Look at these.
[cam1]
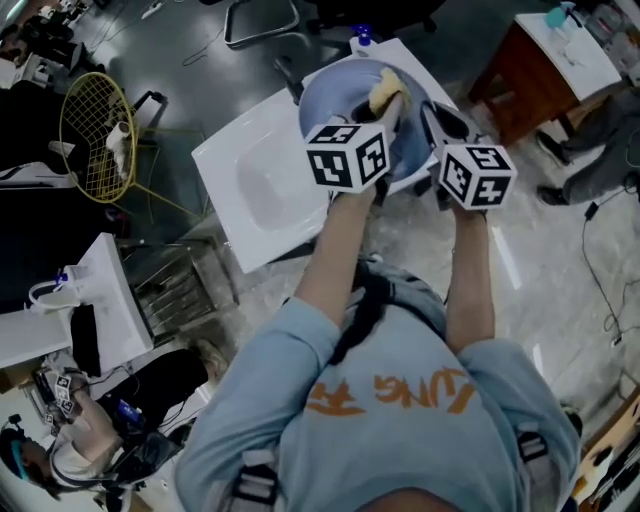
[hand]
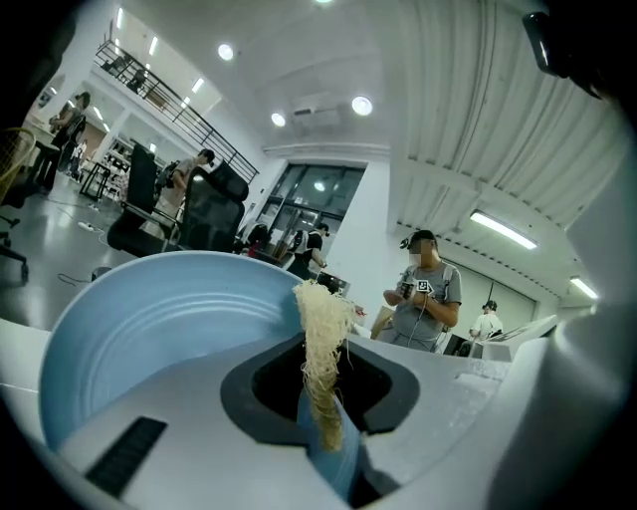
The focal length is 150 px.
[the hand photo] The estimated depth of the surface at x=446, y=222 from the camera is 2.33 meters.
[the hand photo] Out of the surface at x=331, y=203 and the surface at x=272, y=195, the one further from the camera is the surface at x=272, y=195.
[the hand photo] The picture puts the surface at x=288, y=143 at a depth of 4.41 meters.
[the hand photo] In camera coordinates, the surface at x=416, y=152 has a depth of 1.38 meters.
